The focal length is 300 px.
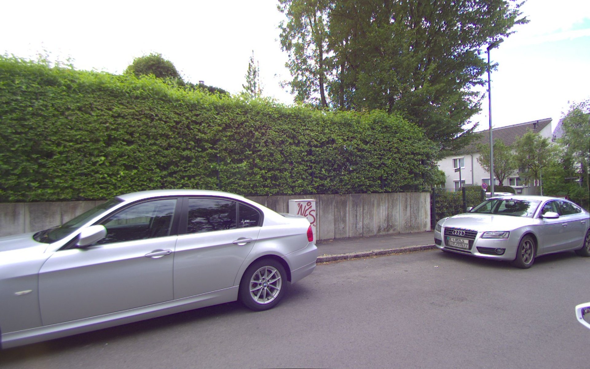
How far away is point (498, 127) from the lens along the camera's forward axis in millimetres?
40046

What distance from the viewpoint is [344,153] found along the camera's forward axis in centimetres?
861

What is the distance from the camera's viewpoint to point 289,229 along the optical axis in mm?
3979

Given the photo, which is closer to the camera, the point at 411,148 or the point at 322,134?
the point at 322,134

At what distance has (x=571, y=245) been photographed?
277 inches

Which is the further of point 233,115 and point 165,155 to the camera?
point 233,115

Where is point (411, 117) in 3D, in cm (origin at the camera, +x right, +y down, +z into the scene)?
(400, -232, 1055)

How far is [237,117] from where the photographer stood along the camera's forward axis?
7.28 m

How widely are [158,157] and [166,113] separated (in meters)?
0.93

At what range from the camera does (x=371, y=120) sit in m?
9.65

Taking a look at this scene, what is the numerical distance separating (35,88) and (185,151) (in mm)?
2685

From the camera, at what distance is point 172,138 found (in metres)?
6.34

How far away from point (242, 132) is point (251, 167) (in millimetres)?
831

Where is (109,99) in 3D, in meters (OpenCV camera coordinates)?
(-3.67, -1.65, 5.92)

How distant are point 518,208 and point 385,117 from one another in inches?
179

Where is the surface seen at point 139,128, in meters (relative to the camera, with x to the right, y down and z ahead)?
(-3.16, -1.11, 6.07)

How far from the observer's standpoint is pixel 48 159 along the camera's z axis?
535cm

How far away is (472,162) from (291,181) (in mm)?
36260

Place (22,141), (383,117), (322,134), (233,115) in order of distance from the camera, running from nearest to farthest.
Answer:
(22,141), (233,115), (322,134), (383,117)

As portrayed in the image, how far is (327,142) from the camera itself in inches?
340

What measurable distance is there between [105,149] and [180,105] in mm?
1759

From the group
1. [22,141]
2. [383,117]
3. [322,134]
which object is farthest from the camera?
[383,117]

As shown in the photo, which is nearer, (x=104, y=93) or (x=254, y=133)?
(x=104, y=93)
